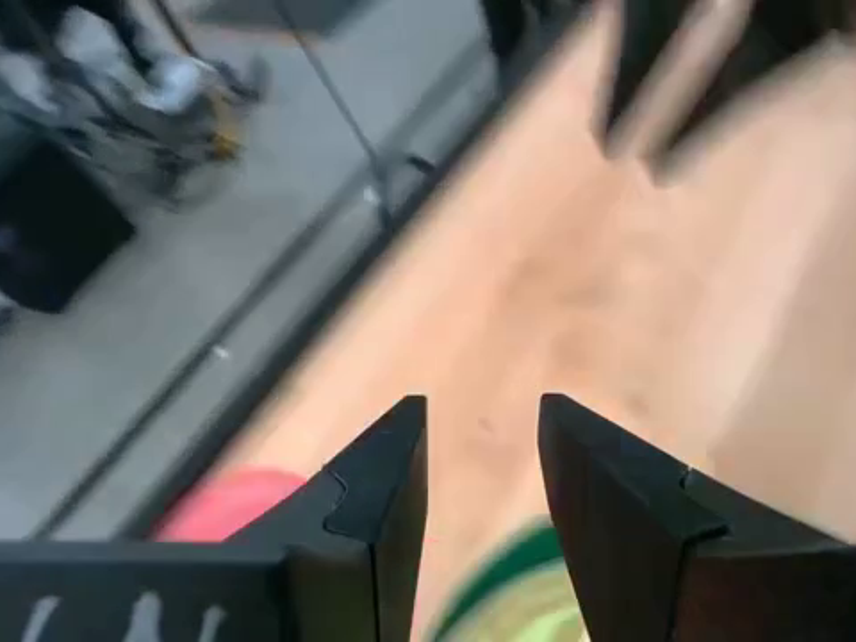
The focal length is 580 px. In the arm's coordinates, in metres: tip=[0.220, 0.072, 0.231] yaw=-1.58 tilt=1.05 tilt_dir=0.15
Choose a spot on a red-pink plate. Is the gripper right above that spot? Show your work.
Red-pink plate: at (230, 509)
Where the gripper would land: below the image
Gap right in the image ≈ -0.223 m
Gap up in the image ≈ 0.102 m
Image right, in the arm's axes = (cos(yaw), sin(yaw)) = (cos(-1.58), sin(-1.58)) = (-0.009, -1.000)
Image up, in the arm's axes = (-sin(yaw), cos(yaw)) = (1.000, -0.009)
Move = gap right * image right + gap up * image up = -0.223 * (-0.009, -1.000) + 0.102 * (1.000, -0.009) = (0.104, 0.222) m
Target = tip + move = (0.220, 0.072) + (0.104, 0.222) = (0.324, 0.294) m
Distance to move = sqrt(0.104^2 + 0.222^2) = 0.245 m
Lined up (within 0.02 m)? 0.245 >= 0.02, so no
